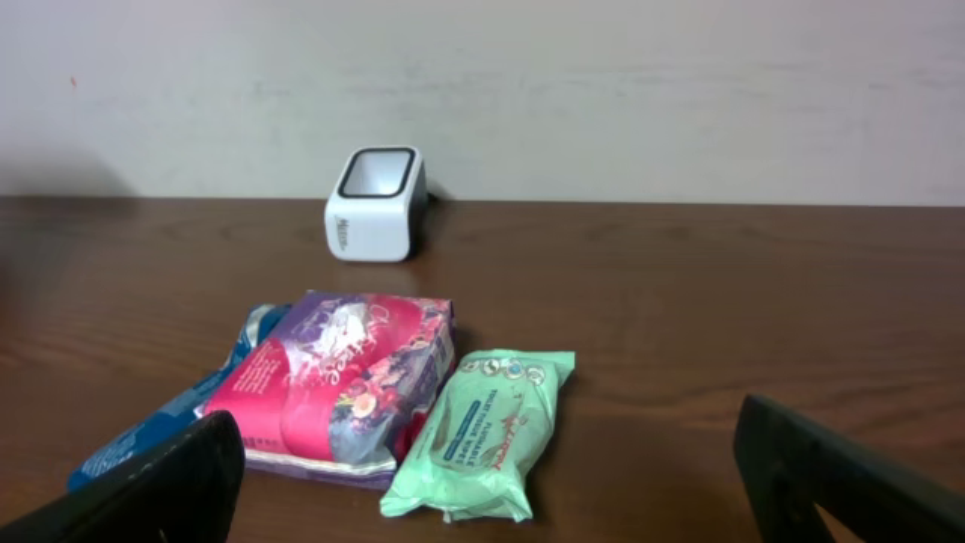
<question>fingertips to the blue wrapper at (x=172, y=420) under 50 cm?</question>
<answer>yes</answer>
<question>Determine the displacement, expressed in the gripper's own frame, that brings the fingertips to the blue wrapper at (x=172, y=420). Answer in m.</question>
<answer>The hand-frame displacement from the fingertips to the blue wrapper at (x=172, y=420) is 0.185 m left, 0.132 m down and 0.155 m forward.</answer>
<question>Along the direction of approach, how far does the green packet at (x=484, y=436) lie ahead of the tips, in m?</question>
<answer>I'd say 0.133 m.</answer>
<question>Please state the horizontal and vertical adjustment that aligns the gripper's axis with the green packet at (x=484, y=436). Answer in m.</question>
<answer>The alignment correction needed for the green packet at (x=484, y=436) in gripper coordinates is 0.003 m right and 0.122 m down.</answer>
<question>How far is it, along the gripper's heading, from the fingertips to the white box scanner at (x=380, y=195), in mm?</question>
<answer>Approximately 396 mm.</answer>
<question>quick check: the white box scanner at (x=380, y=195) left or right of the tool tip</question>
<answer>Should be left.</answer>
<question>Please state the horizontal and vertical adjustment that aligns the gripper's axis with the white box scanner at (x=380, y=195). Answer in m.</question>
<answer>It's 0.099 m left and 0.062 m down in the gripper's frame.</answer>
